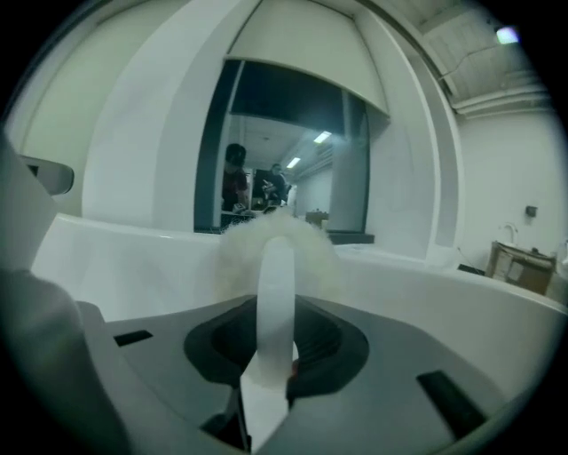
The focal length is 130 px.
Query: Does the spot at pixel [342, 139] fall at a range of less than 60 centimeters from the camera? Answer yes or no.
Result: No.
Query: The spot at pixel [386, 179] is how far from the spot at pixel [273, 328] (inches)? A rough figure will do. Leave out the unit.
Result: 31
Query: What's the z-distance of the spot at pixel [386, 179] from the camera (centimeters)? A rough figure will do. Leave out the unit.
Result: 56
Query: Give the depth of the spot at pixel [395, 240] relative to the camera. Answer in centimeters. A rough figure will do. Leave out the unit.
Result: 53
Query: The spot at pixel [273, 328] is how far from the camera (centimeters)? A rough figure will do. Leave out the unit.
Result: 9
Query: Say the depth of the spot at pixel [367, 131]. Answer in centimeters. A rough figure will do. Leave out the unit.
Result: 63
